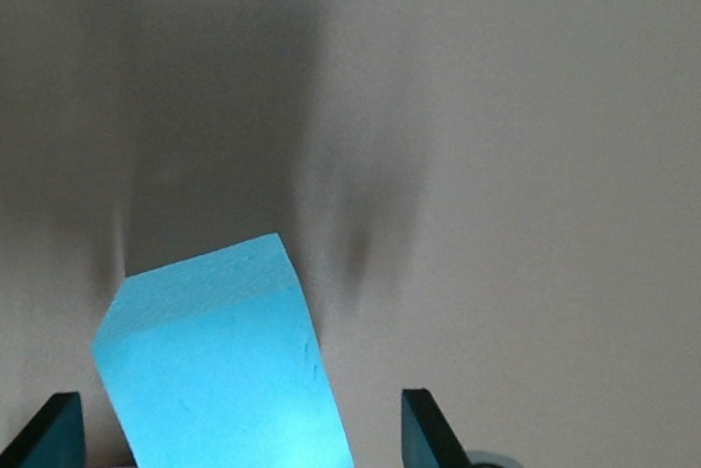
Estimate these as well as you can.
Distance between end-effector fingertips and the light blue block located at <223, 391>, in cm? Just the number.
1.8
